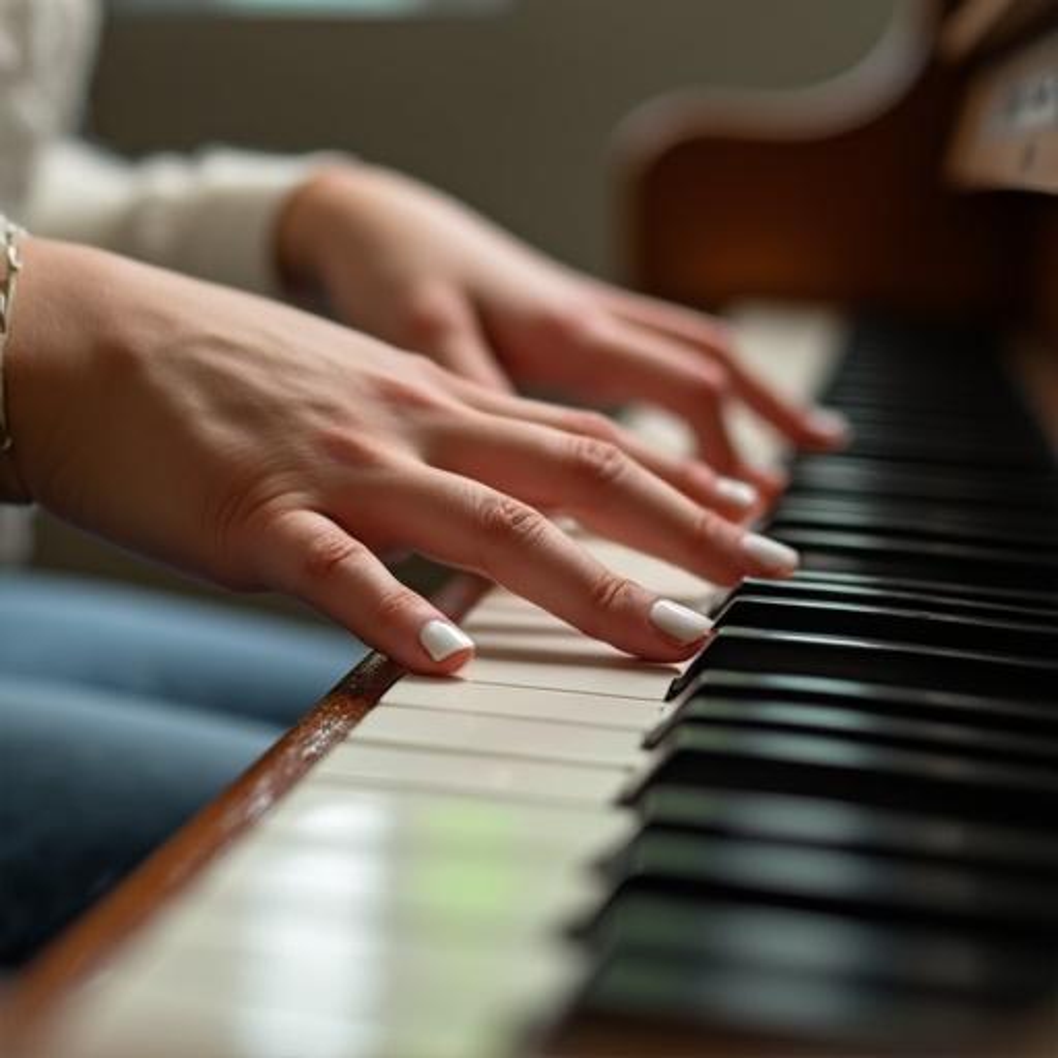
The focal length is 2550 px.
What distance is the white piano key seen at 383,906 from the camera at?
1: 1.21 m
2: 0.15 m
3: 0.30 m
4: 0.60 m
3
